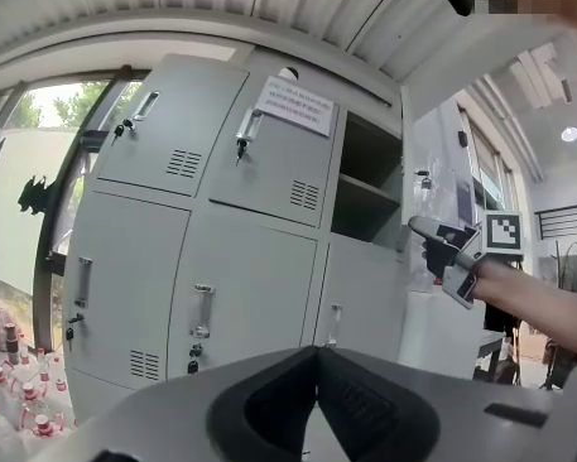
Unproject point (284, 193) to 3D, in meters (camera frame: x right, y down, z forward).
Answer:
(-0.010, -0.088, 0.453)

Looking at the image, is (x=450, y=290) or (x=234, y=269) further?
(x=234, y=269)

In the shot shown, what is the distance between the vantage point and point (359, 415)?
53 mm

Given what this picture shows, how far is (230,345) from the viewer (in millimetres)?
357

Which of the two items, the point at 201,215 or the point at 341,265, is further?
the point at 341,265

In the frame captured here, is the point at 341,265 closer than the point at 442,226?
No

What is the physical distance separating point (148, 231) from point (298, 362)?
0.418 m

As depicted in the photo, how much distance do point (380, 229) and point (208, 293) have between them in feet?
2.044

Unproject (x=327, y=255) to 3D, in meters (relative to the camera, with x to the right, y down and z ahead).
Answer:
(0.095, 0.059, 0.454)

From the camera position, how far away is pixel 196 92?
444 mm

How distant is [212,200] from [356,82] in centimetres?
144.6

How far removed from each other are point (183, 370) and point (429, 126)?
7.515 feet

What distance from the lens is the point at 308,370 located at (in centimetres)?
8.6

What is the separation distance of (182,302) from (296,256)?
26.3cm

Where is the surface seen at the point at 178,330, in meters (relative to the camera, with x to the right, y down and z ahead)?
(-0.233, 0.197, 0.341)

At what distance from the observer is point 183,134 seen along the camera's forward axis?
41.9cm

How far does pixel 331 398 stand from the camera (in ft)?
0.244

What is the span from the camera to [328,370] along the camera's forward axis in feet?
0.266

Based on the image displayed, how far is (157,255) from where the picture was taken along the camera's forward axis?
1.184ft

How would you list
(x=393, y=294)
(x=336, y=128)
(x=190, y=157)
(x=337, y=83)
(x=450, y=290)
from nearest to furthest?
(x=450, y=290) < (x=190, y=157) < (x=393, y=294) < (x=336, y=128) < (x=337, y=83)

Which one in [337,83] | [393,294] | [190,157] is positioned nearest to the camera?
[190,157]

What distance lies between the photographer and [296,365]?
0.079 m

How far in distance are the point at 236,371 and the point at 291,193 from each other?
0.415 meters
